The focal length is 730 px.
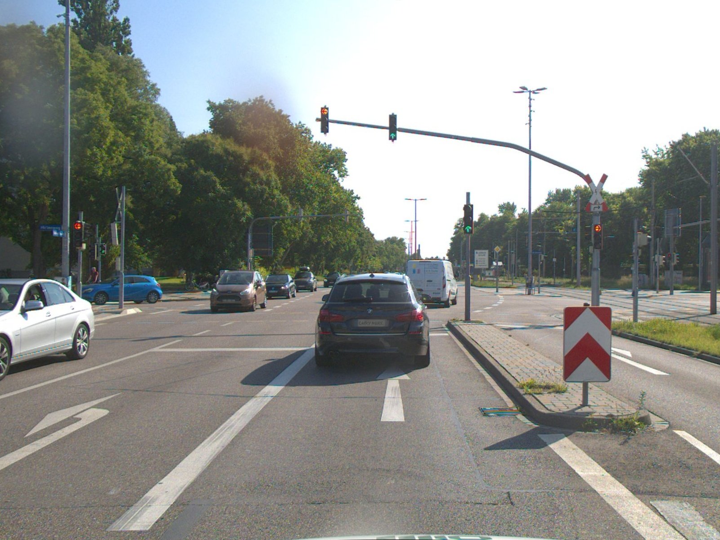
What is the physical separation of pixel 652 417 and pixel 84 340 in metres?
10.1

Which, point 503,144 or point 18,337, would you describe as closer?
point 18,337

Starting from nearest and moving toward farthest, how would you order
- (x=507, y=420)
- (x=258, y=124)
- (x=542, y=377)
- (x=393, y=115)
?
(x=507, y=420), (x=542, y=377), (x=393, y=115), (x=258, y=124)

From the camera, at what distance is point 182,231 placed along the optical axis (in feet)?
182

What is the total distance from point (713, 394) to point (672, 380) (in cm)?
121

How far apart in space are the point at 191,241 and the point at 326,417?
5018cm

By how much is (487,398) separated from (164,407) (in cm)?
375

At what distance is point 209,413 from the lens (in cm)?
797

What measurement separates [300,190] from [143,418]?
57.5m

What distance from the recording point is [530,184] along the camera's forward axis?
5247 centimetres

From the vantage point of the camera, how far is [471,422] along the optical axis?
24.6 feet

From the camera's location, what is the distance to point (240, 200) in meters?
54.3

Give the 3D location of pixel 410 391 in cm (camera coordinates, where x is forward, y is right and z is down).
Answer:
(926, 64, 148)

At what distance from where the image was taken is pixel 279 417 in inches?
305

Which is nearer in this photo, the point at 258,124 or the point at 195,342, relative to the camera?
the point at 195,342

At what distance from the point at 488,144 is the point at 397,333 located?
15.0 metres

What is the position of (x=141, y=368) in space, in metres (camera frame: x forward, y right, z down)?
(11.93, -3.53, 1.52)

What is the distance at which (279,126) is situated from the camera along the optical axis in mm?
65834

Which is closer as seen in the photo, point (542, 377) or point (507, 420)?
point (507, 420)

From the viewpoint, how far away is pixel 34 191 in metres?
51.8

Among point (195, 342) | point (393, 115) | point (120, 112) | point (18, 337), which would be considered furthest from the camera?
point (120, 112)

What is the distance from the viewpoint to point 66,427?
291 inches

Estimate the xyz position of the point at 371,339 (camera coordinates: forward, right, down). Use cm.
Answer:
(1069, 18, 98)
